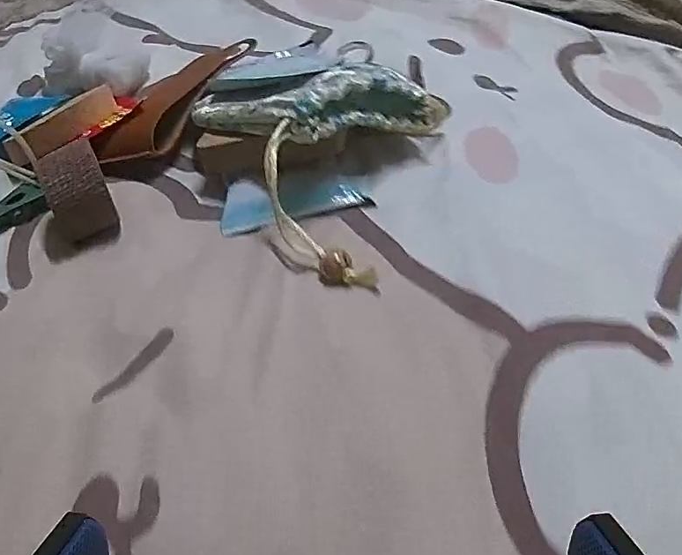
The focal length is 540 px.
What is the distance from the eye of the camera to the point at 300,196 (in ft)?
0.76

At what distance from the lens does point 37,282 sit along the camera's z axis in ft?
0.66

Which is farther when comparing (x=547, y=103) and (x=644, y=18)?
(x=644, y=18)

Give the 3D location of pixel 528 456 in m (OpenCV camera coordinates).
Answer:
(0.057, 0.053, 0.151)

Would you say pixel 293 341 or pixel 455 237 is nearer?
pixel 293 341

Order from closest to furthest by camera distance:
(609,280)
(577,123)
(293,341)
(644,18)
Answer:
1. (293,341)
2. (609,280)
3. (577,123)
4. (644,18)

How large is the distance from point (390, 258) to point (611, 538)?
136 mm

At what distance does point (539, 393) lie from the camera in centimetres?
16.6

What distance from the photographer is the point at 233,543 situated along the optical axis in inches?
5.20

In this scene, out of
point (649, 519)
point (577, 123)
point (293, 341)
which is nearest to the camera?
point (649, 519)

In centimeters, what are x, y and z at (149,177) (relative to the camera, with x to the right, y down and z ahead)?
(-9.2, -5.0, 25.1)

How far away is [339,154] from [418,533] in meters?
0.17

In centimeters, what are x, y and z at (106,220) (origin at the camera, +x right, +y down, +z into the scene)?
(-9.8, -2.7, 21.4)

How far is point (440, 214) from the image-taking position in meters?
0.23

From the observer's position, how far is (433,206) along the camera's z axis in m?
0.23

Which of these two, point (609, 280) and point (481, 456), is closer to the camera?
point (481, 456)

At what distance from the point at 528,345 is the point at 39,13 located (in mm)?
493

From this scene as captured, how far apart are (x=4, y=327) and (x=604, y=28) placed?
1.473 ft

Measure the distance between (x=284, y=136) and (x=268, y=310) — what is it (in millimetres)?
72

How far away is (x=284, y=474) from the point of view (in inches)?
5.81

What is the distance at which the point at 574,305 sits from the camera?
192mm

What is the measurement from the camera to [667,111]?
301 mm

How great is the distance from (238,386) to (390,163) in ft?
0.43
